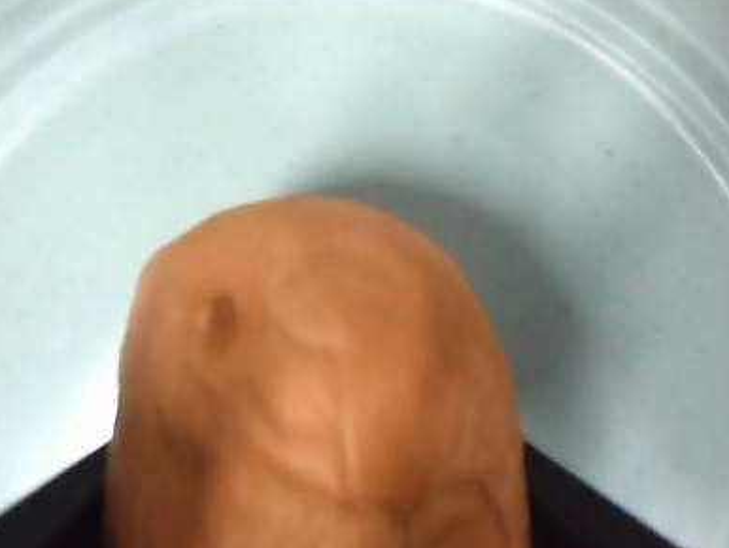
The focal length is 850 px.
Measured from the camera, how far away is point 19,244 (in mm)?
137

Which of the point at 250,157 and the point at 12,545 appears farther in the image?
the point at 250,157

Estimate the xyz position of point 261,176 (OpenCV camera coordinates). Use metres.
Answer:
(-0.016, -0.016, 0.135)

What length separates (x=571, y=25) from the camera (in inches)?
5.11

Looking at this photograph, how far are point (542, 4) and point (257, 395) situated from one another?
3.12 inches

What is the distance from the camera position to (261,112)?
0.443 feet

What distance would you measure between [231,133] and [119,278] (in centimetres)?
3.0

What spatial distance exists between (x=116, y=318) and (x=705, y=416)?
0.303 ft

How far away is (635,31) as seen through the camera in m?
0.13

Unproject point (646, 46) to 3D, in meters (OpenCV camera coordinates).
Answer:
(0.041, -0.033, 0.128)

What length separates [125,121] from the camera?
0.444ft

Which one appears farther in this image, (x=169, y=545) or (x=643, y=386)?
(x=643, y=386)

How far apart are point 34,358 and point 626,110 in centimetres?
10.1

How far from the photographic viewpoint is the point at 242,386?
3.31 inches

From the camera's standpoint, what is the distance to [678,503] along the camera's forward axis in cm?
13.4

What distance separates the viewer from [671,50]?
0.13 metres

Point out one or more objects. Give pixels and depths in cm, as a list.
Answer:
- orange-brown potato (312, 454): 8.1 cm

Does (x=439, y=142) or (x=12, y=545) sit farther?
(x=439, y=142)
